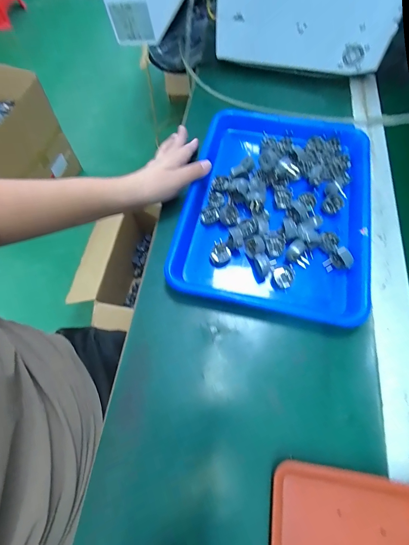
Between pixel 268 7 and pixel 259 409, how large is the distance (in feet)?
2.092

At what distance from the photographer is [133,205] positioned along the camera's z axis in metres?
0.423

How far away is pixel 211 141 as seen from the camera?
51.4 cm

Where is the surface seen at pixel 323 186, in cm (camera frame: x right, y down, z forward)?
(18.0, -13.0, 43.5)

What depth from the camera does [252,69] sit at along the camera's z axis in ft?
1.941

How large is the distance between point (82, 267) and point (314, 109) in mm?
875

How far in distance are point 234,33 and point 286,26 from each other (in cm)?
9.2

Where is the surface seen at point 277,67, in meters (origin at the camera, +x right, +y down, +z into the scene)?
(0.142, -0.402, 0.568)

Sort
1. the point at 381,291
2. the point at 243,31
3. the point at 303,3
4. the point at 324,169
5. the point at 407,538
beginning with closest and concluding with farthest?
the point at 407,538
the point at 381,291
the point at 324,169
the point at 303,3
the point at 243,31

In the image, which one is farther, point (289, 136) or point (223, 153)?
point (223, 153)

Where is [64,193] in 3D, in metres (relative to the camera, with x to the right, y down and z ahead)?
(-0.189, -0.107, 0.391)

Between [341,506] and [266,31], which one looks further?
[266,31]

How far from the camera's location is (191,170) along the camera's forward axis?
41.1cm

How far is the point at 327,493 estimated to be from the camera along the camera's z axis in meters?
0.279

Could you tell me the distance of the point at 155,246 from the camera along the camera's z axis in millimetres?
391

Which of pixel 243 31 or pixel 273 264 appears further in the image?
pixel 243 31

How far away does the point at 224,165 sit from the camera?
1.734 ft

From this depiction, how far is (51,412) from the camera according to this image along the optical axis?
329 millimetres

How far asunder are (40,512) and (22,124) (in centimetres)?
148.8

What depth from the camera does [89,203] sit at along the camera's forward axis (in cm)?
41.0

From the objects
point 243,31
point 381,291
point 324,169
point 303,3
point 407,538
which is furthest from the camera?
point 243,31

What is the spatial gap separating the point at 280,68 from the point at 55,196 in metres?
0.498

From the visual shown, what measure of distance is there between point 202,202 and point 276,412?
0.295 m
